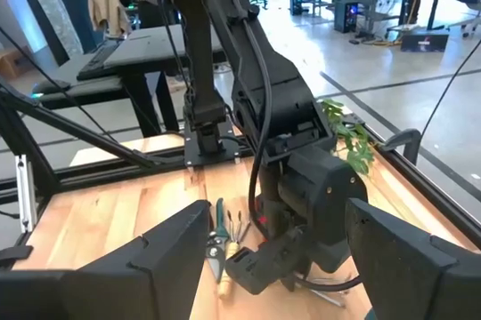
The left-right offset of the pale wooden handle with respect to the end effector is five centimetres left.
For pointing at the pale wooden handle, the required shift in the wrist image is down.
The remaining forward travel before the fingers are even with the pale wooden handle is twenty-two centimetres.
